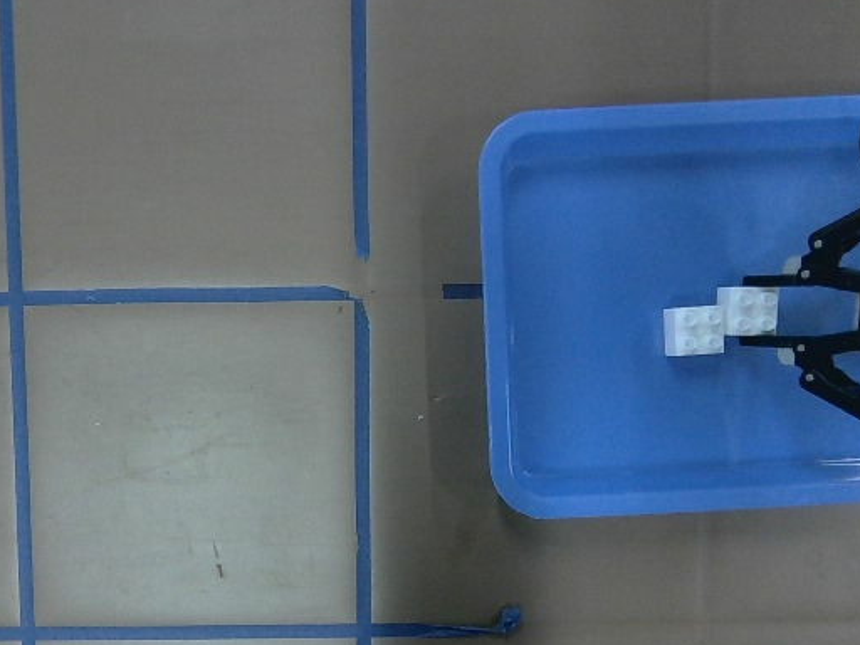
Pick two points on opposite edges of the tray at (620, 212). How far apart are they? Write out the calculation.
True size ≈ 26.3 cm
Edge pixels: (672, 105), (688, 510)
Apparent size = √((688 − 672)² + (510 − 105)²) = 405 px
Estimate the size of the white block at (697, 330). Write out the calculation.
True size ≈ 3.7 cm
Edge pixels: (664, 330), (723, 330)
Apparent size = 723 − 664 = 59 px
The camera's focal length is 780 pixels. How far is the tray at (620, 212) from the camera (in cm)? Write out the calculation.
Distance = focal length × true size / apparent size = 780 × 26.3 / 405 = 50.7 cm
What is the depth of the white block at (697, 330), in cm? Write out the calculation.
Distance = focal length × true size / apparent size = 780 × 3.7 / 59 = 48.9 cm
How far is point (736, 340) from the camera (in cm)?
53.8
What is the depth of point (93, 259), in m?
0.540
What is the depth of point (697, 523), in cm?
54.7
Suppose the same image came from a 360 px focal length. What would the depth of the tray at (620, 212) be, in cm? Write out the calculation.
Distance = focal length × true size / apparent size = 360 × 26.3 / 405 = 23.4 cm
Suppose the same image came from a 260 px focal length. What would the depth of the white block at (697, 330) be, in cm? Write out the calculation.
Distance = focal length × true size / apparent size = 260 × 3.7 / 59 = 16.3 cm
